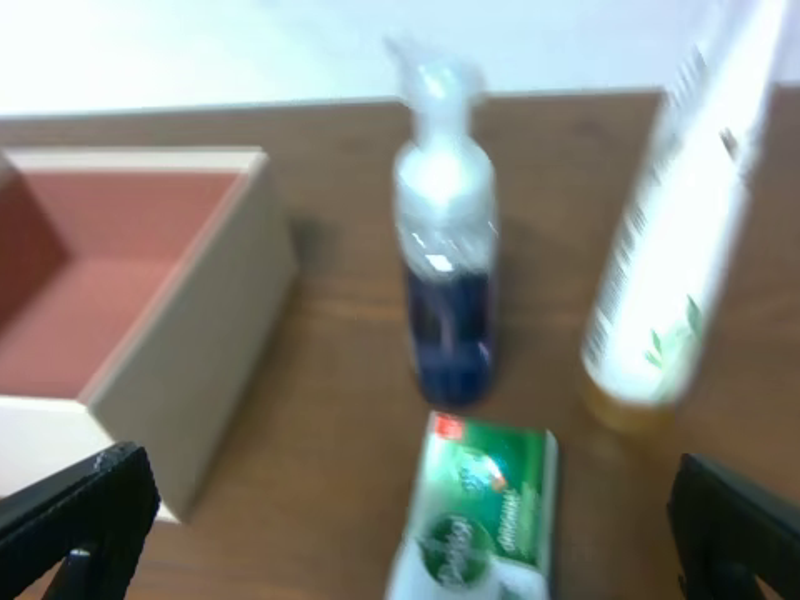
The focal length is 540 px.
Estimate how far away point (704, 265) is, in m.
0.20
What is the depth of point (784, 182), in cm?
41.4
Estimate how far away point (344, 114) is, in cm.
57.2
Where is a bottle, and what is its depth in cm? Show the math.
Position in the image: (444, 169)
Opposite edges: (395, 225), (495, 221)
Apparent size = sqrt((495 - 395)^2 + (225 - 221)^2) = 100 px
Real size ≈ 4.1 cm
Distance from the camera = focal length * real size / apparent size = 540 * 4.1 / 100 = 22.1 cm
